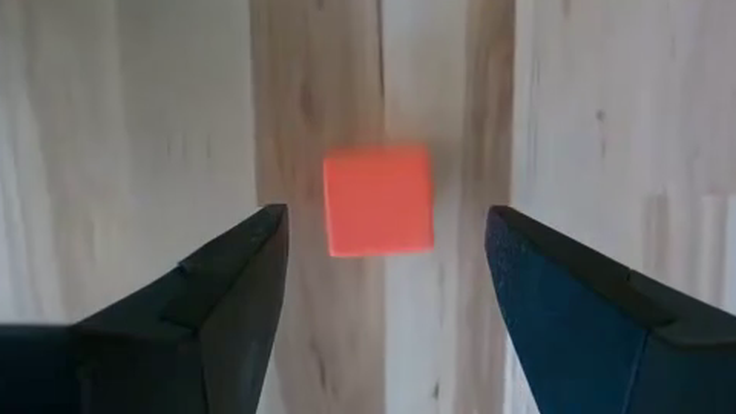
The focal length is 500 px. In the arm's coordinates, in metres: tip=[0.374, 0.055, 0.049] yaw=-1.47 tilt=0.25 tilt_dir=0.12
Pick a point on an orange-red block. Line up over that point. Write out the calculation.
Orange-red block: pixel (376, 177)
Going straight down, the gripper lands at: (387, 198)
Error right in the image ≈ -0.003 m
Error up in the image ≈ 0.006 m
Image right, in the arm's axes = (cos(yaw), sin(yaw)) = (cos(-1.47), sin(-1.47)) = (0.101, -0.995)
Image up, in the arm's axes = (-sin(yaw), cos(yaw)) = (0.995, 0.101)
Move = error right × image right + error up × image up = -0.003 × (0.101, -0.995) + 0.006 × (0.995, 0.101) = (0.006, 0.004) m
Target = tip + move = (0.374, 0.055) + (0.006, 0.004) = (0.380, 0.059) m
Distance to move = √(0.006² + 0.004²) = 0.007 m
Lined up before moving (within 0.02 m)? 0.007 < 0.02, so yes
